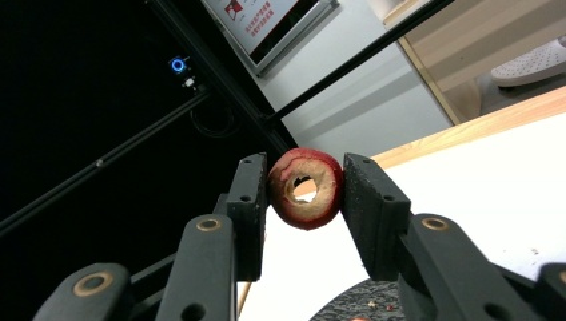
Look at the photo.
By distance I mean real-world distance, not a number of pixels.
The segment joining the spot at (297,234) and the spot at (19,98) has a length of 114 centimetres.
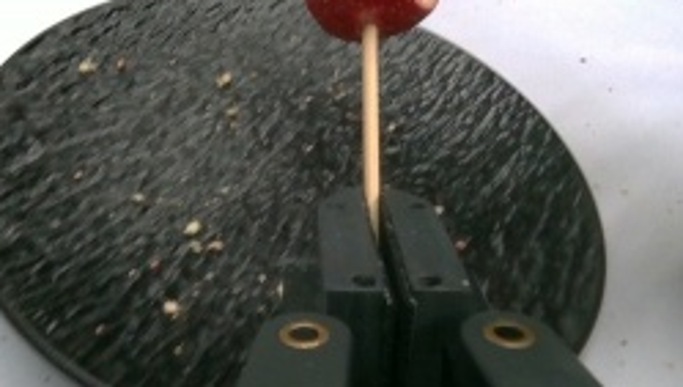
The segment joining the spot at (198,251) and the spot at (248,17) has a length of 12 centimetres.
